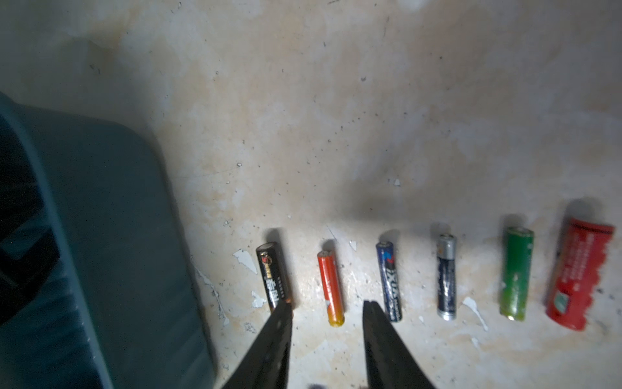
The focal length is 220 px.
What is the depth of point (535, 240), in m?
0.11
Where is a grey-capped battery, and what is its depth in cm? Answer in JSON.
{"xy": [445, 243], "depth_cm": 11.2}
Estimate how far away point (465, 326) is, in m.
0.12
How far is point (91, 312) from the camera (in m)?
0.10
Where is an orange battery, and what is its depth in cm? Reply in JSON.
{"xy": [325, 255], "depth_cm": 13.0}
